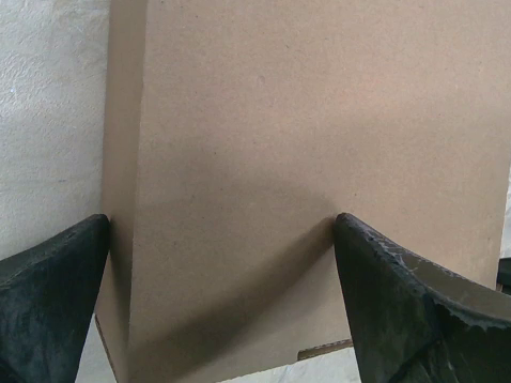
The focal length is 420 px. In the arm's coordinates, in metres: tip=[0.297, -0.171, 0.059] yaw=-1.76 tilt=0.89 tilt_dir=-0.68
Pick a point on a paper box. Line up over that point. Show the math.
Paper box: at (316, 50)
Spot straight below the gripper: (221, 225)
Error right in the image ≈ 0.027 m
Error up in the image ≈ 0.061 m
Image right, in the arm's axes = (cos(yaw), sin(yaw)) = (cos(-1.76), sin(-1.76)) = (-0.188, -0.982)
Image up, in the arm's axes = (-sin(yaw), cos(yaw)) = (0.982, -0.188)
Move = error right × image right + error up × image up = 0.027 × (-0.188, -0.982) + 0.061 × (0.982, -0.188) = (0.055, -0.038) m
Goal = tip + move = (0.297, -0.171) + (0.055, -0.038) = (0.352, -0.209) m
Distance to move = √(0.055² + (-0.038)²) = 0.067 m
Lined up before moving (within 0.02 m)? 0.067 ≥ 0.02, so no
